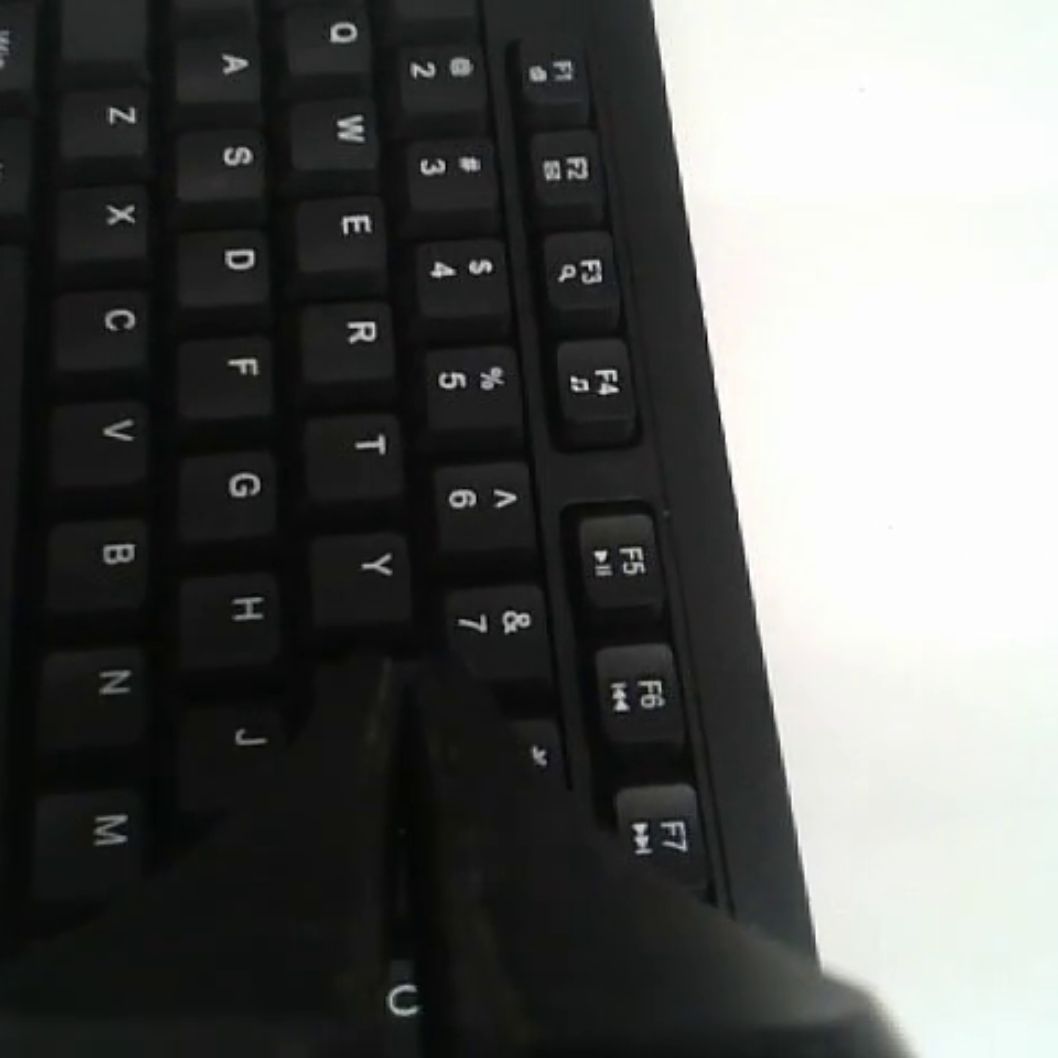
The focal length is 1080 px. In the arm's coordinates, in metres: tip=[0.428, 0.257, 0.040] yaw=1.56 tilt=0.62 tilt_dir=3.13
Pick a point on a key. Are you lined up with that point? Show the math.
Key: pixel (596, 397)
Going straight down, the gripper lands at: (398, 785)
Error right in the image ≈ 0.028 m
Error up in the image ≈ 0.056 m
Image right, in the arm's axes = (cos(yaw), sin(yaw)) = (cos(1.56), sin(1.56)) = (0.011, 1.000)
Image up, in the arm's axes = (-sin(yaw), cos(yaw)) = (-1.000, 0.011)
Move = error right * image right + error up * image up = 0.028 * (0.011, 1.000) + 0.056 * (-1.000, 0.011) = (-0.056, 0.029) m
Target = tip + move = (0.428, 0.257) + (-0.056, 0.029) = (0.372, 0.286) m
Distance to move = sqrt((-0.056)^2 + 0.029^2) = 0.063 m
Lined up (within 0.02 m)? 0.063 >= 0.02, so no
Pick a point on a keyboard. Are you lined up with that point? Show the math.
Keyboard: pixel (263, 336)
Going straight down, the gripper lands at: (398, 785)
Error right in the image ≈ -0.023 m
Error up in the image ≈ 0.068 m
Image right, in the arm's axes = (cos(yaw), sin(yaw)) = (cos(1.56), sin(1.56)) = (0.011, 1.000)
Image up, in the arm's axes = (-sin(yaw), cos(yaw)) = (-1.000, 0.011)
Move = error right * image right + error up * image up = -0.023 * (0.011, 1.000) + 0.068 * (-1.000, 0.011) = (-0.068, -0.022) m
Target = tip + move = (0.428, 0.257) + (-0.068, -0.022) = (0.360, 0.235) m
Distance to move = sqrt((-0.068)^2 + (-0.022)^2) = 0.071 m
Lined up (within 0.02 m)? 0.071 >= 0.02, so no
